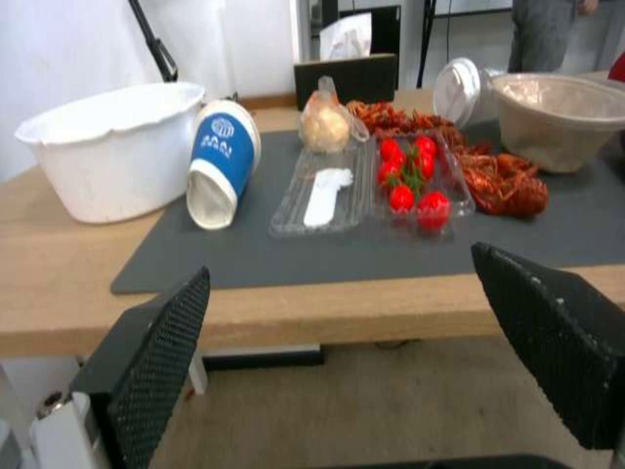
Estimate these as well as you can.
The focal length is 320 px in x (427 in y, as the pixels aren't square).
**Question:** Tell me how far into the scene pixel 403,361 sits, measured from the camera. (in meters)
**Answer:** Maybe 1.139 meters.

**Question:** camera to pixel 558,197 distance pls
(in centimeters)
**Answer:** 35.3 centimeters, roughly.

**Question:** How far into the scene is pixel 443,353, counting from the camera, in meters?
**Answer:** Estimated at 1.154 meters.

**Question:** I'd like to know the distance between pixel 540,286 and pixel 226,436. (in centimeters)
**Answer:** Looks like 107.0 centimeters.

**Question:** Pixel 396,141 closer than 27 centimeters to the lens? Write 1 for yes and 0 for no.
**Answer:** 0

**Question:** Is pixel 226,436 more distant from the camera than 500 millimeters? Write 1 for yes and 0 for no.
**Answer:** 1

